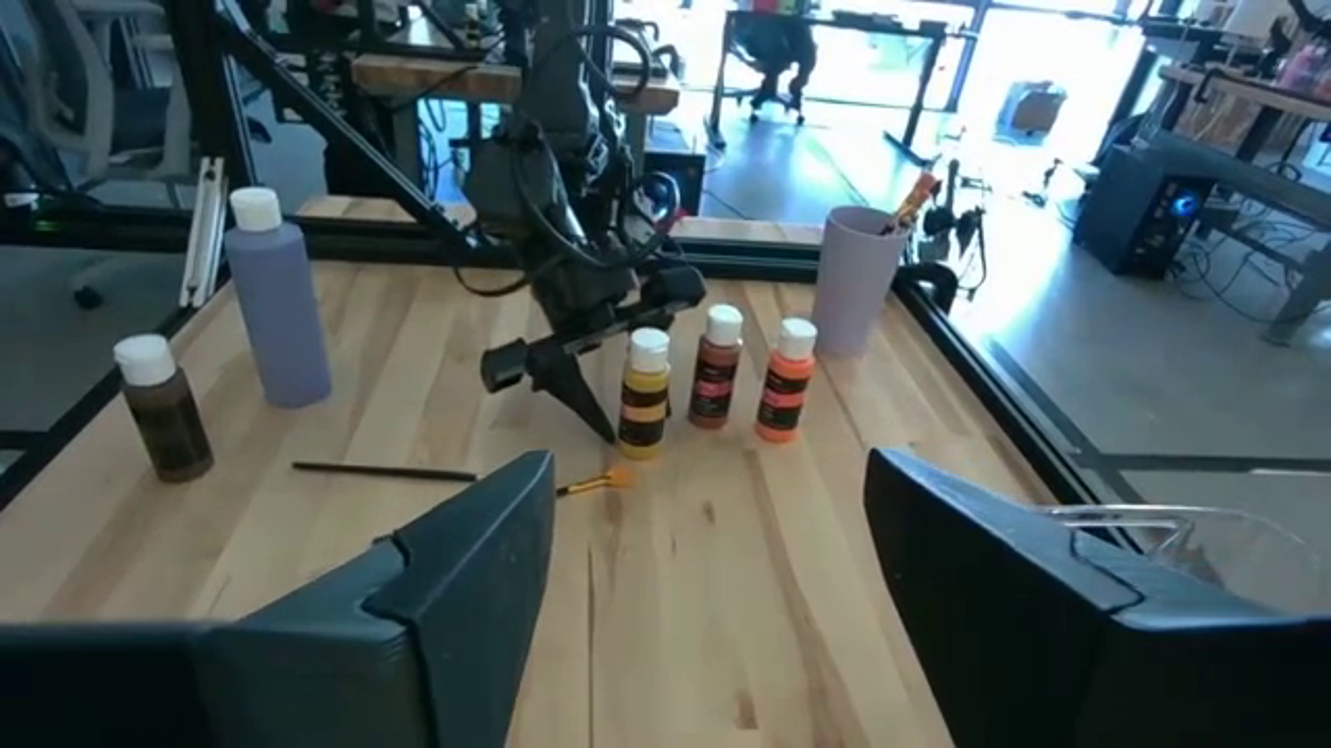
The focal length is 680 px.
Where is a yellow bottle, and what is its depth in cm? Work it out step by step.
Pixel: (645, 393)
Endpoints: (639, 459), (651, 328)
Size in pixels = √((651 − 639)² + (459 − 328)²) = 132 px
Real size ≈ 10.0 cm
Distance from the camera = focal length × real size / size in pixels = 680 × 10.0 / 132 = 51.5 cm
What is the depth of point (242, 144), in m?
0.67
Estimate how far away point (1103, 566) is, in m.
0.07
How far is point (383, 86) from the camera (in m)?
1.60
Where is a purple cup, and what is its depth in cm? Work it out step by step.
Pixel: (862, 252)
Endpoints: (845, 353), (869, 208)
Size in pixels = √((869 − 845)² + (353 − 208)²) = 147 px
Real size ≈ 14.0 cm
Distance from the camera = focal length × real size / size in pixels = 680 × 14.0 / 147 = 64.8 cm
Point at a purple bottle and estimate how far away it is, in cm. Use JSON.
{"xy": [265, 242], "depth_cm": 45.4}
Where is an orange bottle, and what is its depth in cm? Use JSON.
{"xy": [793, 360], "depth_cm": 50.6}
